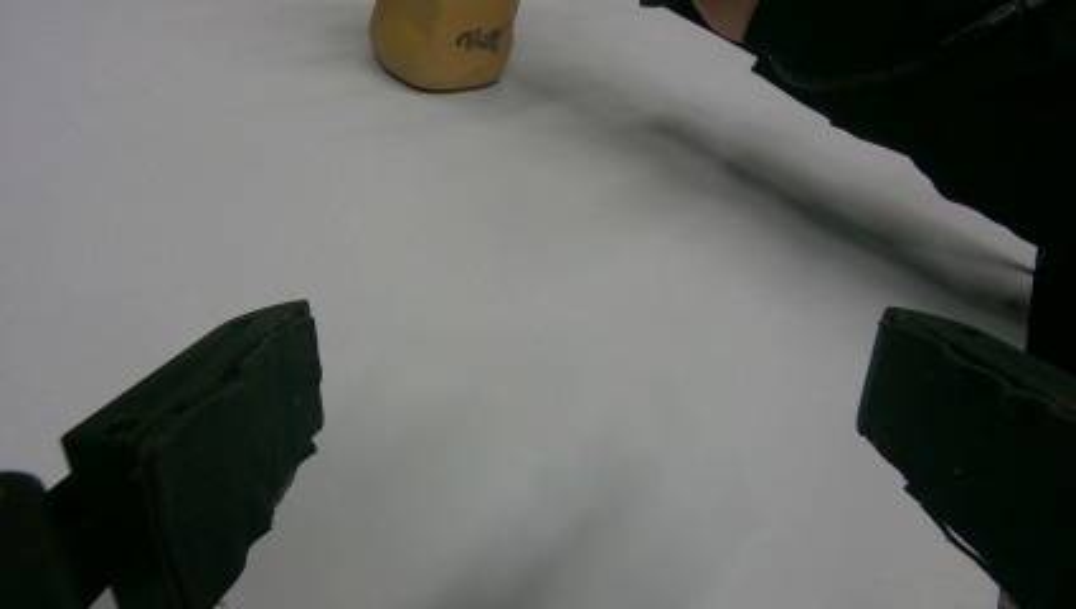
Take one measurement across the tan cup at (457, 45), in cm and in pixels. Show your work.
Real size ≈ 8.0 cm
Edge pixels: (374, 45), (511, 45)
Apparent size = 511 - 374 = 137 px
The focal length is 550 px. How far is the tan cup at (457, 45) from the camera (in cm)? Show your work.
Distance from the camera = focal length × real size / apparent size = 550 × 8.0 / 137 = 32.1 cm
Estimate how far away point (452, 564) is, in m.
0.15
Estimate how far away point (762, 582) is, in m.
0.17
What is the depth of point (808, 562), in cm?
17.6
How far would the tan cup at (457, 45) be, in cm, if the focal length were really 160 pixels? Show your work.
Distance from the camera = focal length × real size / apparent size = 160 × 8.0 / 137 = 9.3 cm
